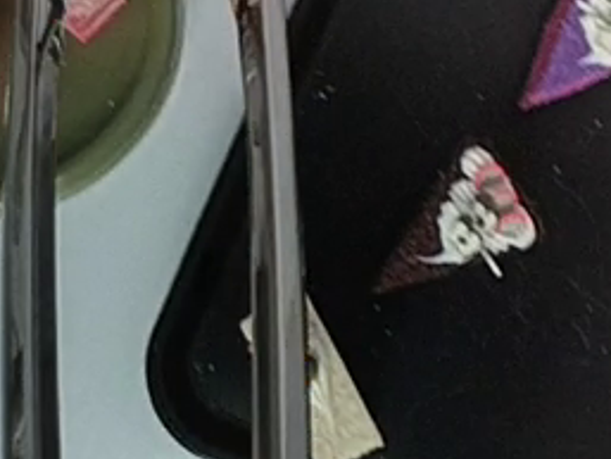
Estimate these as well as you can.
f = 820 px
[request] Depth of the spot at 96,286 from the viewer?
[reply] 33.3 centimetres
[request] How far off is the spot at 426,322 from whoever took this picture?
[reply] 33.9 centimetres
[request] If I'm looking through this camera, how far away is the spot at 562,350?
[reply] 34.1 centimetres
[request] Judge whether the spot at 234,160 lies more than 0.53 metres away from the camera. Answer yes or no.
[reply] No
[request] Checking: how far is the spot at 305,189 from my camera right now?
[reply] 34.3 centimetres
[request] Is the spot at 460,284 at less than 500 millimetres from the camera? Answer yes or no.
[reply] Yes
